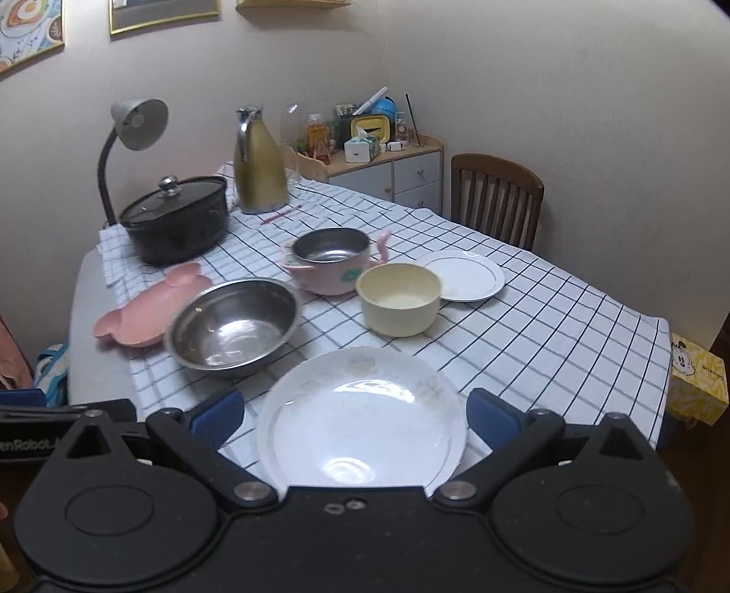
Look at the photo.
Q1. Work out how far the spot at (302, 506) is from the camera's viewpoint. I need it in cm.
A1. Estimated at 5.2cm.

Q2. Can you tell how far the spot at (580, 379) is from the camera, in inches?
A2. Its depth is about 14.6in.

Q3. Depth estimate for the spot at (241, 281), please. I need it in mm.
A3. That's 491mm.

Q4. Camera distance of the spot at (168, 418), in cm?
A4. 7.8cm from the camera.

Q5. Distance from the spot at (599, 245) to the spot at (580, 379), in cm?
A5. My estimate is 88.1cm.

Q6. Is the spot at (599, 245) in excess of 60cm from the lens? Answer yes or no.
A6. Yes

